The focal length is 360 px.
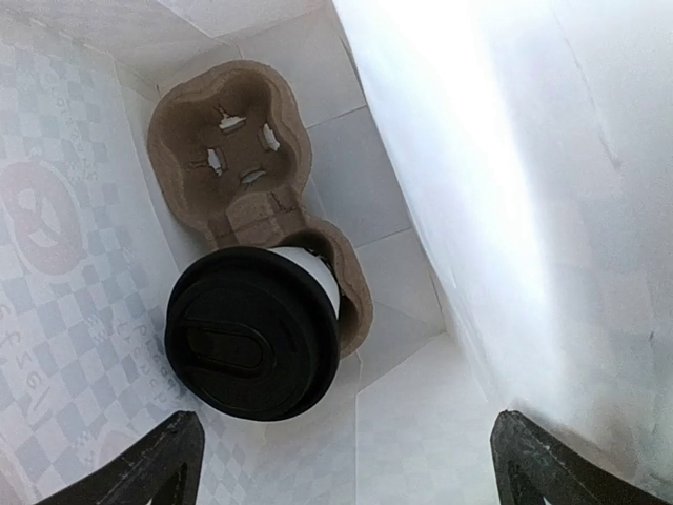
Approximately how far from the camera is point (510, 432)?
0.284 feet

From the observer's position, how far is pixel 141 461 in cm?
6.5

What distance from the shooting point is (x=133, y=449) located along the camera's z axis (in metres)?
0.068

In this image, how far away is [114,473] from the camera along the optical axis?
0.057m

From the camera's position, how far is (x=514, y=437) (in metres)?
0.084

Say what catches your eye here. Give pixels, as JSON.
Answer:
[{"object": "cardboard carrier", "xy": [226, 147]}, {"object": "lidded cup", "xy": [253, 331]}]

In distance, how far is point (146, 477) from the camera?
0.064m

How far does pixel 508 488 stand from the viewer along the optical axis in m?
0.082
